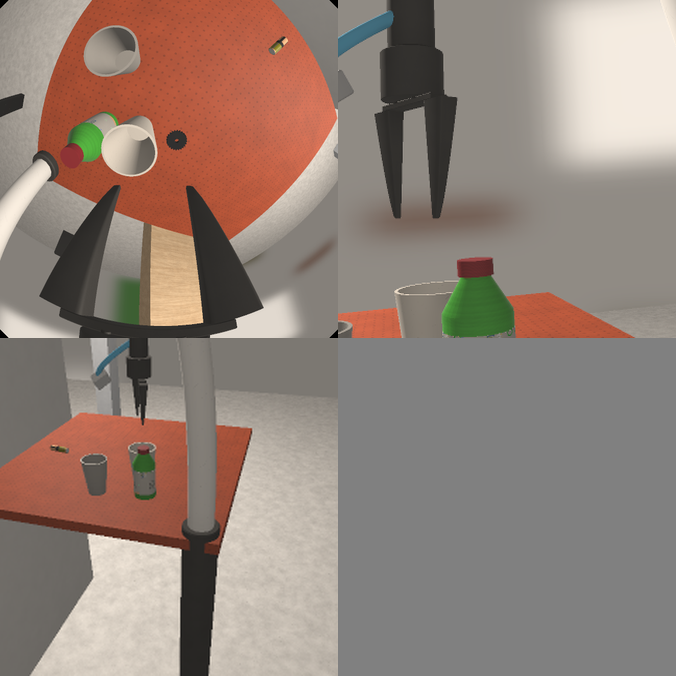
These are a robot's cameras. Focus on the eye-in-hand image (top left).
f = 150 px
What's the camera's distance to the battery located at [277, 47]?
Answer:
Roughly 16.2 cm.
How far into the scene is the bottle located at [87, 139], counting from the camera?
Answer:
Approximately 16.7 cm.
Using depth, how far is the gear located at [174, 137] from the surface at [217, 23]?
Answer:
Somewhere around 25.3 cm.
